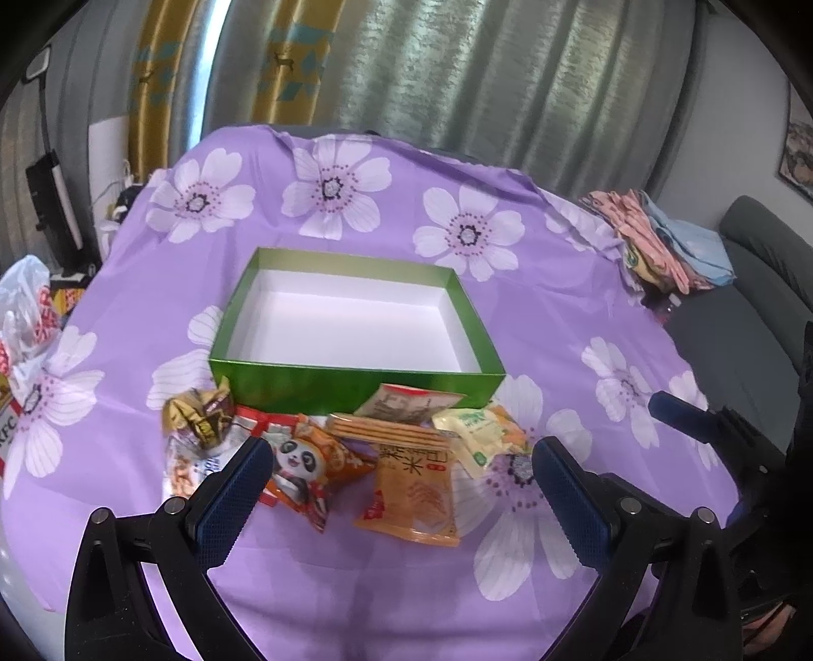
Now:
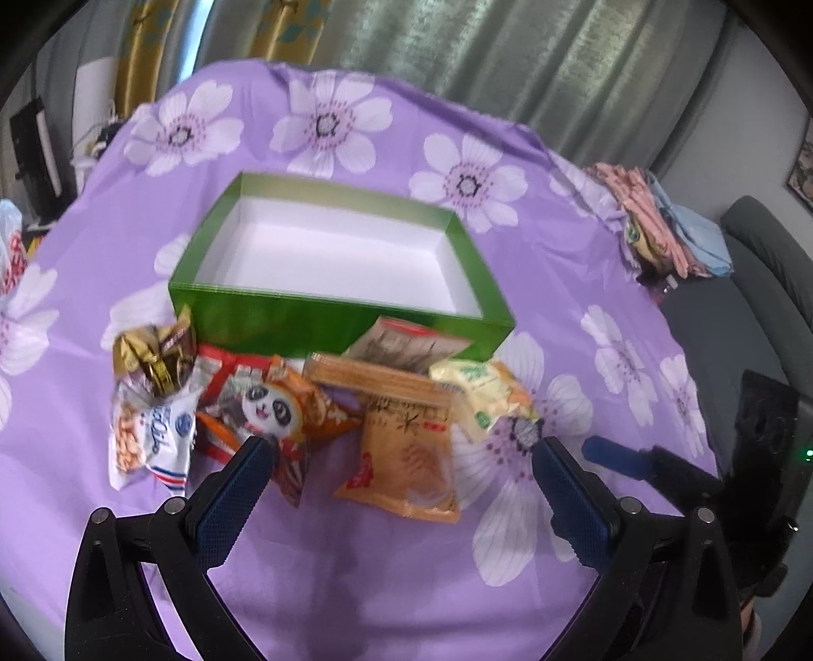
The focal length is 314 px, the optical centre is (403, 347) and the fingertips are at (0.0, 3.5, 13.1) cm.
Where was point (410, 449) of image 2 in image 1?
[415, 486]
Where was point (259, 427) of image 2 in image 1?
[290, 473]
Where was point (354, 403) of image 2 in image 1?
[369, 451]
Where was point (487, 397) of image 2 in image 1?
[484, 439]
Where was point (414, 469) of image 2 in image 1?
[418, 502]
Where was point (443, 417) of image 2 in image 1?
[444, 459]
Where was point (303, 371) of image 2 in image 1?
[325, 427]
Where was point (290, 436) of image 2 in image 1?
[316, 479]
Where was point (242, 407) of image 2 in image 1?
[277, 457]
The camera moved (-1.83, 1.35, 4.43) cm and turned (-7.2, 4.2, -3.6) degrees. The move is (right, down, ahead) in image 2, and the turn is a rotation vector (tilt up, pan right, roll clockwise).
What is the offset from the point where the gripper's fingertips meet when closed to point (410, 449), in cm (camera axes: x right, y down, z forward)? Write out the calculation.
Match in image 1: (415, 486)
Lens distortion: small
Corrected for the turn = (415, 486) rotated by (7.2, -4.2, 3.6) degrees = (385, 441)
Parallax in x = 385 − 410 = -25 px
Pixels from centre = 385 − 403 = -18 px
Depth = (focal length × move right − pixels from centre × move ahead) / parallax = (314 × (-1.83) − (-18) × 4.43) / (-25) = (-574.62 − (-79.74)) / (-25) = -494.88 / (-25) = 19.8 cm
Right of the camera ≈ 0.5 cm
Down from the camera ≈ 6.6 cm
From the fingertips = (right, down, depth) − fingertips = (0.5, 6.6, 19.8) − (0.0, 3.5, 13.1) = (0.5, 3.1, 6.7) cm
Is that point where the fingertips would close? no
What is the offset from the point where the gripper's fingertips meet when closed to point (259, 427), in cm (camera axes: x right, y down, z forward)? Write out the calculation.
Match in image 1: (290, 473)
Lens distortion: too large to triangulate
Depth by eye ≈ 15.3 cm
Right of the camera ≈ -7.8 cm
Down from the camera ≈ 4.3 cm
From the fingertips = (right, down, depth) − fingertips = (-7.8, 4.3, 15.3) − (0.0, 3.5, 13.1) = (-7.8, 0.8, 2.2) cm
Is that point where the fingertips would close? no
